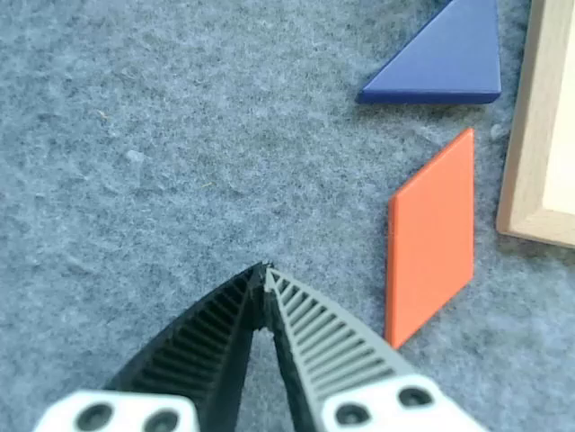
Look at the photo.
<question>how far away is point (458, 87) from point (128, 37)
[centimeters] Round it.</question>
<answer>Just about 11 centimeters.</answer>
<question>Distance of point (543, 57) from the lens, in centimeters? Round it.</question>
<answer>Roughly 13 centimeters from the viewpoint.</answer>
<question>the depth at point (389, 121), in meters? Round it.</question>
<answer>Looks like 0.14 meters.</answer>
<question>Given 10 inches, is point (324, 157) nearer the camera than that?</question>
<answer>yes</answer>
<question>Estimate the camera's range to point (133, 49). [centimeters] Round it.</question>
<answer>The camera is 14 centimeters from point (133, 49).</answer>
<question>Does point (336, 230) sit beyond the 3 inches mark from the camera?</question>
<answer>yes</answer>
